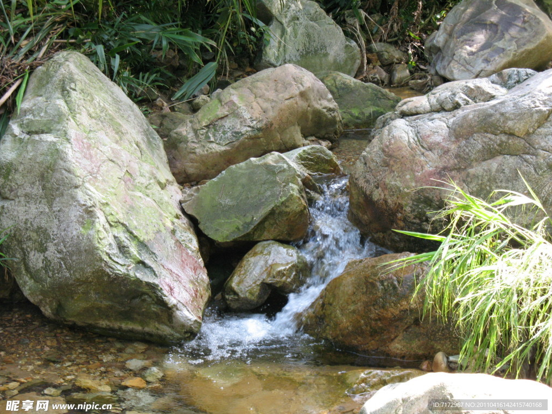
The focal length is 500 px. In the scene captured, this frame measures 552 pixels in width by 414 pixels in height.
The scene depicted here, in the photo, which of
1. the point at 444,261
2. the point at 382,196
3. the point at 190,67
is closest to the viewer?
the point at 444,261

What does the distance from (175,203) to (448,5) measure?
713cm

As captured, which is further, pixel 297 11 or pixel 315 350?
pixel 297 11

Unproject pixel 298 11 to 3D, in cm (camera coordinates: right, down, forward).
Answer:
(31, -274, 705)

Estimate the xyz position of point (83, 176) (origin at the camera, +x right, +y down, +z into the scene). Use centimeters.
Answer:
(-118, -19, 309)

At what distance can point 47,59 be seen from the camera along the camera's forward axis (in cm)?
386

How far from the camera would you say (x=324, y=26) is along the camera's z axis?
7.19 metres

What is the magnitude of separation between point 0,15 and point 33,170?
172 centimetres

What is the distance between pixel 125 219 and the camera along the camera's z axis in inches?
122

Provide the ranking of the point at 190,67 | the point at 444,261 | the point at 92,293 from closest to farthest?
the point at 444,261 < the point at 92,293 < the point at 190,67

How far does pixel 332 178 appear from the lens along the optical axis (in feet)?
15.7

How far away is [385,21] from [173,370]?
7311mm

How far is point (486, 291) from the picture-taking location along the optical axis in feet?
6.77

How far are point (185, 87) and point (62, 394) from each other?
13.0 feet

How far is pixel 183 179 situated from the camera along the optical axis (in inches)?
185

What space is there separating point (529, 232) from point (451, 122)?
151 cm

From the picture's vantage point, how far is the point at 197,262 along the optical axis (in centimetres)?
347

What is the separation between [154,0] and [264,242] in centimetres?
321

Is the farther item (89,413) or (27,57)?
(27,57)

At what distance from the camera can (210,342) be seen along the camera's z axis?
10.4 ft

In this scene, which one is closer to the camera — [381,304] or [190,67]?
[381,304]

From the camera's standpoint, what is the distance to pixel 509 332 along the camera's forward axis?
2246mm

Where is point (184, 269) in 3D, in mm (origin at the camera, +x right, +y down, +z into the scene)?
(-597, 410, 3274)
